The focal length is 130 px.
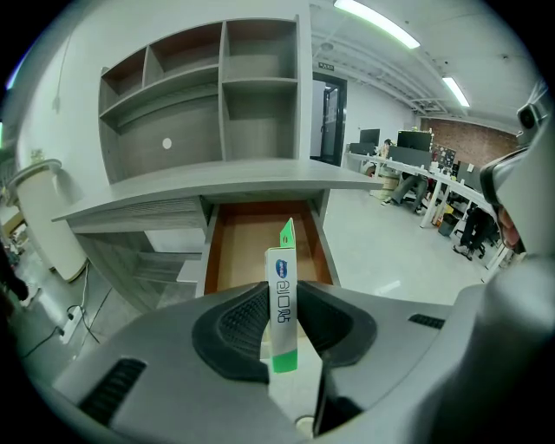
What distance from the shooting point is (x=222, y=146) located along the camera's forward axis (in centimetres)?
38.3

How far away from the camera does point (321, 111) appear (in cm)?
316.4

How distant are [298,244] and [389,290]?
1.013 meters

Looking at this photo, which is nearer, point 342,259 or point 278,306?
point 278,306

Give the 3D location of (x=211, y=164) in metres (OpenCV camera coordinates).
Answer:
(-0.221, -0.180, 0.386)

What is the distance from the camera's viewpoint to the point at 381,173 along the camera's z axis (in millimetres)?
2164

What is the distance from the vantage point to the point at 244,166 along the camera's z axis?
0.268m

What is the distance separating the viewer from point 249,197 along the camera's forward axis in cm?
23.3

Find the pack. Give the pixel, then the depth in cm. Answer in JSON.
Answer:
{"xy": [282, 303], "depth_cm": 10.3}

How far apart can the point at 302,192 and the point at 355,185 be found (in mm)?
93

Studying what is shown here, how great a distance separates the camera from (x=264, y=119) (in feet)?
1.496

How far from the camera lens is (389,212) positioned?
1.777m

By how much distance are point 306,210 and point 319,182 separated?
4.31 inches

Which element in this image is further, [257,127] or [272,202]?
[257,127]

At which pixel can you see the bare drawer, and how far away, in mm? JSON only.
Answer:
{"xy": [250, 248], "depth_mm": 247}

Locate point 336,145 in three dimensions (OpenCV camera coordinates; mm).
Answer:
(1672, -2104, 3266)

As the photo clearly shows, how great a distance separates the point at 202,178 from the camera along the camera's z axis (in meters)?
0.184

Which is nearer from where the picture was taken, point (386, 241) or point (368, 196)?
point (386, 241)

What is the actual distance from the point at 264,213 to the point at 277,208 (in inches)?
1.37
